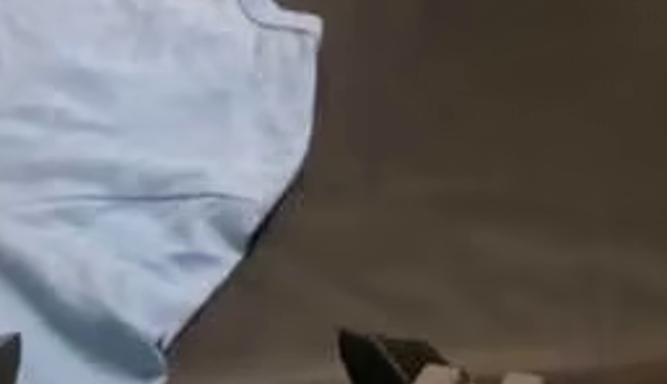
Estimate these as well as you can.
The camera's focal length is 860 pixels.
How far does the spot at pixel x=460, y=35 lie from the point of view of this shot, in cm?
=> 42.2
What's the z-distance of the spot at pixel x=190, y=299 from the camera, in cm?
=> 29.2
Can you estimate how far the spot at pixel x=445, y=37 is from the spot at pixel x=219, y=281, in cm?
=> 18.2
